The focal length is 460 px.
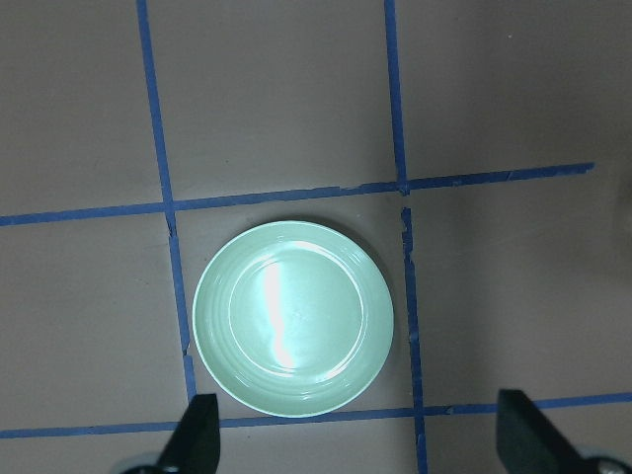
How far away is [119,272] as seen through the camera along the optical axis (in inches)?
19.15

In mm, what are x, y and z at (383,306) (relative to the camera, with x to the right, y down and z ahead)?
(65, 72, 466)

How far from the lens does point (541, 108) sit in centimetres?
44.5

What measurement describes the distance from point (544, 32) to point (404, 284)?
28.0cm

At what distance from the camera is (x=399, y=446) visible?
1.621 feet

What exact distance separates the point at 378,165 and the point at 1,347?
458 mm

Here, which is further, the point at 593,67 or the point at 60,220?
the point at 60,220

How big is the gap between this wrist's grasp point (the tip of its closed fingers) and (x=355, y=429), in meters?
0.37

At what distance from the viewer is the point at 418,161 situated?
45.7 cm

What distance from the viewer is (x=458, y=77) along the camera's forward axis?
1.461 feet

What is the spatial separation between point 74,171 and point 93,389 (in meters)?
0.24

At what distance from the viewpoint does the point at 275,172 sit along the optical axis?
1.526 ft

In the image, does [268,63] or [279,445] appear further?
[279,445]

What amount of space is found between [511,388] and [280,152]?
0.34 metres

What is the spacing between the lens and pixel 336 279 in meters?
0.47

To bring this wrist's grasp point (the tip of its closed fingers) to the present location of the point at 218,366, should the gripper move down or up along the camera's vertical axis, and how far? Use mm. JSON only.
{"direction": "down", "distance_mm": 79}

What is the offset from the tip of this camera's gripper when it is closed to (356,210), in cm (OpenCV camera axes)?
(2.6, -8.4, 30.5)

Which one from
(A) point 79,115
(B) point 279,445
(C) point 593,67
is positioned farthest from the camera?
(B) point 279,445

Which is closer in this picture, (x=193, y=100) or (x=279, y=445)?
(x=193, y=100)

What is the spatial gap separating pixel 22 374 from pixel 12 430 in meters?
0.07

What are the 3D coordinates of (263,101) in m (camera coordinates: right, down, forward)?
(-0.057, -0.135, 0.457)

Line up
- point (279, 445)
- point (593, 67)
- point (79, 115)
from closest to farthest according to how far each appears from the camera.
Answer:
1. point (593, 67)
2. point (79, 115)
3. point (279, 445)

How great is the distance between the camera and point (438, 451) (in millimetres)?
493

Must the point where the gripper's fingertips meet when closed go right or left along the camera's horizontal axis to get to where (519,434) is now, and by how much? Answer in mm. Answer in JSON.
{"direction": "right", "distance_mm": 46}

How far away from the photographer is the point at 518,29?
0.44 metres

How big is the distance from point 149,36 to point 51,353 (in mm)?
355

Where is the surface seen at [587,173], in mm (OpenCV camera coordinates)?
(263, -62, 450)
